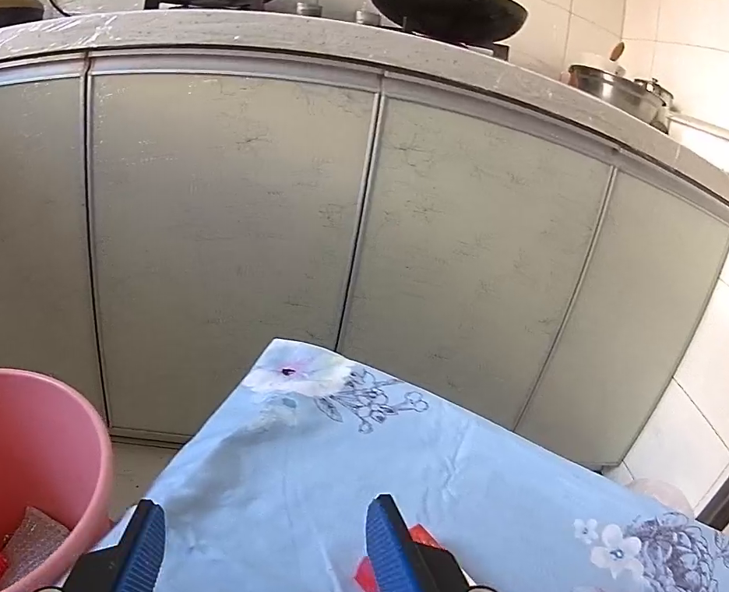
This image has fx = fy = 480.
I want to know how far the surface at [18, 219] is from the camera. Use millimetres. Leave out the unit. 590
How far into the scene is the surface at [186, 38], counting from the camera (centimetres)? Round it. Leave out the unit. 53
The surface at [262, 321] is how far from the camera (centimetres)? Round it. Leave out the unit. 74
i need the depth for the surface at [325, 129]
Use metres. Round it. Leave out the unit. 0.62
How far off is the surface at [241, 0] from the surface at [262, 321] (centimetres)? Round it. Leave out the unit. 58
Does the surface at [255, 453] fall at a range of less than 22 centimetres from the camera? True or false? false
